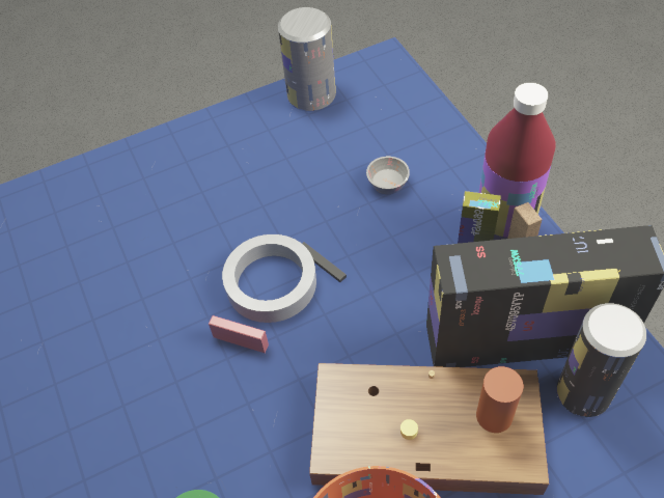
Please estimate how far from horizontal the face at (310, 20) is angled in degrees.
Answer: 0°
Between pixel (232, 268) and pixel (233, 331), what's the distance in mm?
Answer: 85 millimeters
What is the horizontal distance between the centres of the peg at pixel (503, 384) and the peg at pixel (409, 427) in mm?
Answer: 83 millimeters
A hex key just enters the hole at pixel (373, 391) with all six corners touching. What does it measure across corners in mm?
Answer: 11 millimeters
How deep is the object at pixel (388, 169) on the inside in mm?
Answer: 16 millimeters
